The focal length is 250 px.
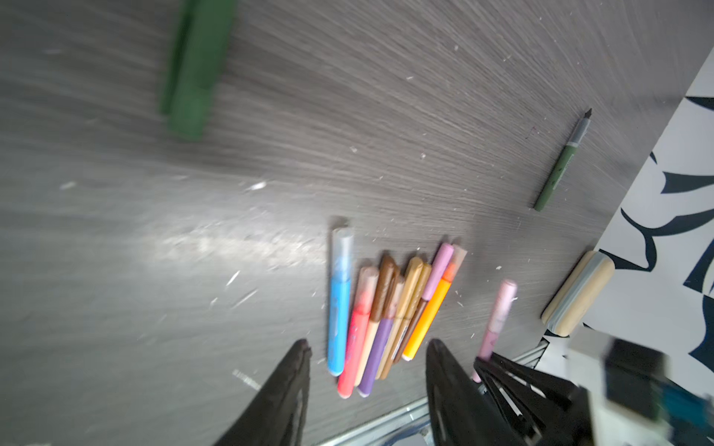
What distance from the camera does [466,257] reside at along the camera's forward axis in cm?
28.5

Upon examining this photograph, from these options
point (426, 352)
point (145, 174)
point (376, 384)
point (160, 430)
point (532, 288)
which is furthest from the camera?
point (532, 288)

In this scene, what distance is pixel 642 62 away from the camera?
33.0cm

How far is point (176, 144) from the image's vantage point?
0.378 ft

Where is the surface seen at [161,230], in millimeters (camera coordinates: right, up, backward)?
(-103, -8, -125)

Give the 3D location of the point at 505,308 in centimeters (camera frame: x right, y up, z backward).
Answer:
(12.9, -8.3, -23.1)

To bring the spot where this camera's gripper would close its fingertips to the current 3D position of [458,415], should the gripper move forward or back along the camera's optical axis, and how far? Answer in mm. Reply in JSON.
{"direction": "back", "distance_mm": 30}

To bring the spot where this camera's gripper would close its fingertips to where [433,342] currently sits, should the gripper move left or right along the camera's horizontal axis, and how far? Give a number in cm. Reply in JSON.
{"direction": "right", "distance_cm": 2.5}

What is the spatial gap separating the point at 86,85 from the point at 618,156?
0.618 m

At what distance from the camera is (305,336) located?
0.664 ft

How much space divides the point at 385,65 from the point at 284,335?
0.191 meters

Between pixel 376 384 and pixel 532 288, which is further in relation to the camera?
pixel 532 288

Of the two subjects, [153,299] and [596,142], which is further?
[596,142]

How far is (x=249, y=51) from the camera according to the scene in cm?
11.5

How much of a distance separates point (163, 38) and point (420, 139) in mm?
151

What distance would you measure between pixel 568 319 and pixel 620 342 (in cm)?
41.0

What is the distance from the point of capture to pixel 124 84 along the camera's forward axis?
0.327 ft

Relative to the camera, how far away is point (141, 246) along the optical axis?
0.405ft

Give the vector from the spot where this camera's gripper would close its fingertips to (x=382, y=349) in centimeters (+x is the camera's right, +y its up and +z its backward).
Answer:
(1.7, -7.3, -14.9)

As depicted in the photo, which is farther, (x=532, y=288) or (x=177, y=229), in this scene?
(x=532, y=288)

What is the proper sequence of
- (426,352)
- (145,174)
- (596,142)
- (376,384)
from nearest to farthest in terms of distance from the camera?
(426,352)
(145,174)
(376,384)
(596,142)

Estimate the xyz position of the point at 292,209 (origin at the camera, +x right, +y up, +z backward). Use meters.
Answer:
(-0.046, 0.002, -0.156)

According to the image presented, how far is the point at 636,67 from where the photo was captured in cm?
32.7

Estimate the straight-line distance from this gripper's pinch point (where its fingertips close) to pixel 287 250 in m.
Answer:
0.092

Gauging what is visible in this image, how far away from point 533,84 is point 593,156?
221 mm

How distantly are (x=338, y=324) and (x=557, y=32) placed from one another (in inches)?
11.90

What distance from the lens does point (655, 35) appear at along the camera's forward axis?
1.050 ft
